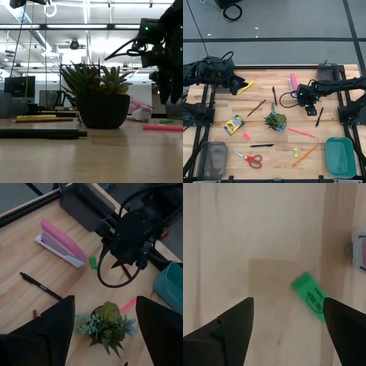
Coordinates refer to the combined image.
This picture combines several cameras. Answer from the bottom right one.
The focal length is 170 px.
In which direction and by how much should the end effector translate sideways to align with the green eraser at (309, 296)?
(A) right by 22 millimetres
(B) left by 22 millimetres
(A) right by 22 millimetres
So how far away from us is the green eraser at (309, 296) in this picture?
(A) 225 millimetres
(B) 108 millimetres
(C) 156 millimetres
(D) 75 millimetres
(C) 156 millimetres
